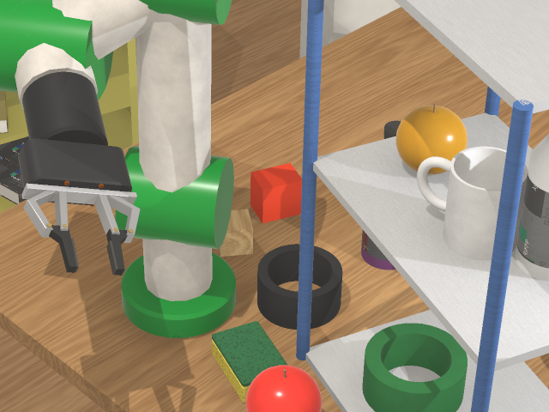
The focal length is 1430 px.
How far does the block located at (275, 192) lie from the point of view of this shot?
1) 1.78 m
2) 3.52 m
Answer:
1
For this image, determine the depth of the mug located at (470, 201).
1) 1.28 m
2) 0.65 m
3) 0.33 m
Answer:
1
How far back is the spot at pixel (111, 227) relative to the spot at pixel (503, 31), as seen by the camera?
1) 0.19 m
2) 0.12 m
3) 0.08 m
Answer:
1
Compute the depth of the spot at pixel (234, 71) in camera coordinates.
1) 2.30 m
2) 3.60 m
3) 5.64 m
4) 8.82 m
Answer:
2
